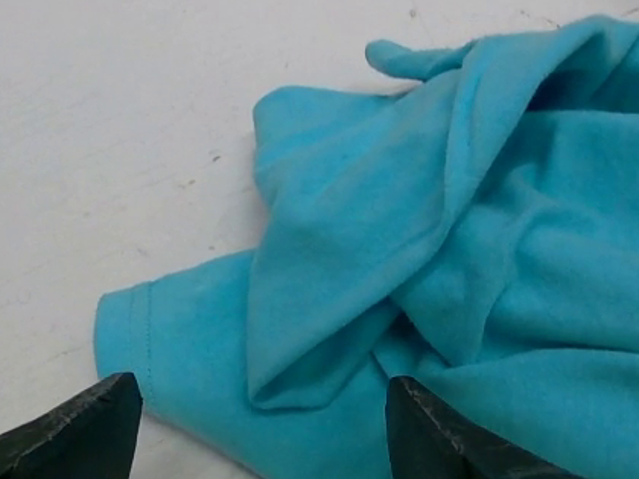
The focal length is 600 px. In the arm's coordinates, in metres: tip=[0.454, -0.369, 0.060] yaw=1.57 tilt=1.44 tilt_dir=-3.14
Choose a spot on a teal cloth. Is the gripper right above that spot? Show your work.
Teal cloth: pixel (533, 233)
Where the gripper would land: (269, 429)
Offset right in the image: about 0.064 m
Offset up in the image: about 0.023 m
Image right, in the arm's axes = (cos(yaw), sin(yaw)) = (cos(1.57), sin(1.57)) = (0.001, 1.000)
Image up, in the arm's axes = (-sin(yaw), cos(yaw)) = (-1.000, 0.001)
Move = offset right * image right + offset up * image up = 0.064 * (0.001, 1.000) + 0.023 * (-1.000, 0.001) = (-0.023, 0.064) m
Goal = tip + move = (0.454, -0.369) + (-0.023, 0.064) = (0.431, -0.305) m
Length of the move = sqrt((-0.023)^2 + 0.064^2) = 0.068 m
Lined up (within 0.02 m)? 0.068 >= 0.02, so no
